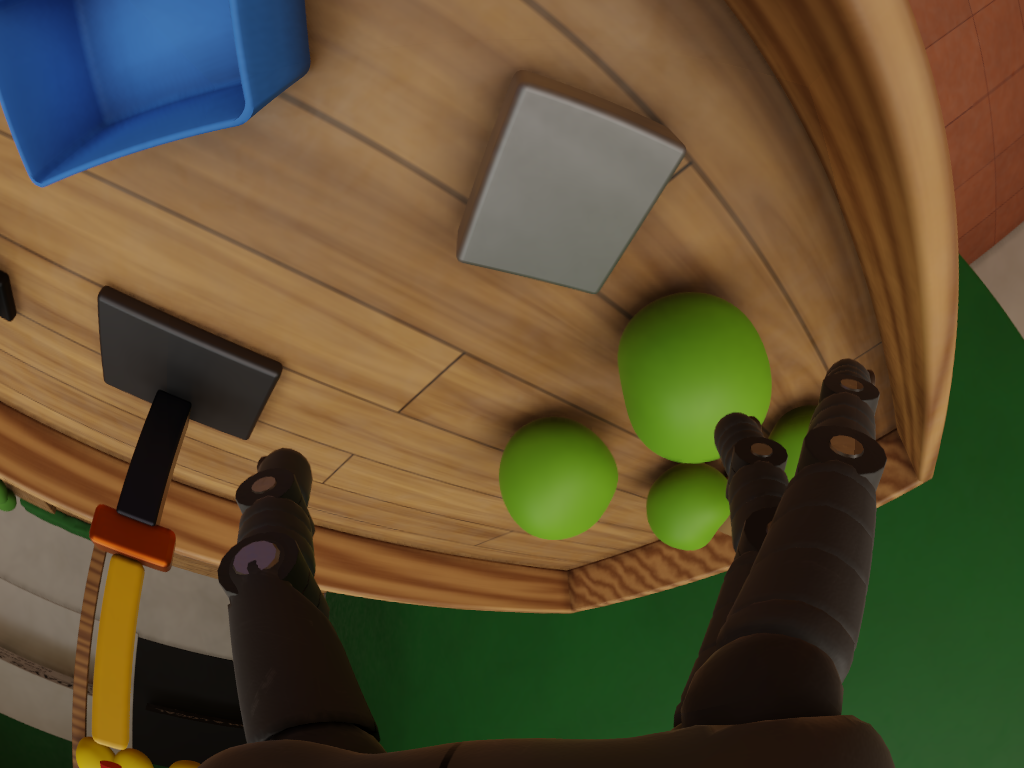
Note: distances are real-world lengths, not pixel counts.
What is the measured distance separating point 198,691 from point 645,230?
13.906 feet

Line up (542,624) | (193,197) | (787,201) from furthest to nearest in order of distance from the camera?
1. (542,624)
2. (787,201)
3. (193,197)

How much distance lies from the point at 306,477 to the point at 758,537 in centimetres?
12.7

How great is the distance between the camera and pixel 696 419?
0.276m

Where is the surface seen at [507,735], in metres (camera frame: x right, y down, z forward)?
(-0.018, 1.405, 1.363)

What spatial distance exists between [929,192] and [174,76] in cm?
39.9

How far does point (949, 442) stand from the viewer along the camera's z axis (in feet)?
2.255

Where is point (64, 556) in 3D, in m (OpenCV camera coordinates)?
(-3.655, 1.409, 2.032)

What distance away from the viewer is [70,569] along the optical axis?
2.026 metres

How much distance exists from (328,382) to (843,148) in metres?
0.449

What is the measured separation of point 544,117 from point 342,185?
135 mm

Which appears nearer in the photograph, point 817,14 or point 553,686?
point 817,14

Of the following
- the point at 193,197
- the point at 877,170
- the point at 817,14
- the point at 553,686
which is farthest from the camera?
the point at 553,686

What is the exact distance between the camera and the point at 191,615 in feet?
8.685

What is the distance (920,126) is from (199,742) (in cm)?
446.2

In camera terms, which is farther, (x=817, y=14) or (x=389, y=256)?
(x=389, y=256)

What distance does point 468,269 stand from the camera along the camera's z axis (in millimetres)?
308

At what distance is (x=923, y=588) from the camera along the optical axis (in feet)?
2.041

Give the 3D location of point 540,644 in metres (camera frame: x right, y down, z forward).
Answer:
(0.108, 0.986, 1.460)

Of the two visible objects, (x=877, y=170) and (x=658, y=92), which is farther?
(x=658, y=92)

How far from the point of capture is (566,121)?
191 mm

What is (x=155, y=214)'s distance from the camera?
230 mm

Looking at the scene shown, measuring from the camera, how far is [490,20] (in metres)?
0.171
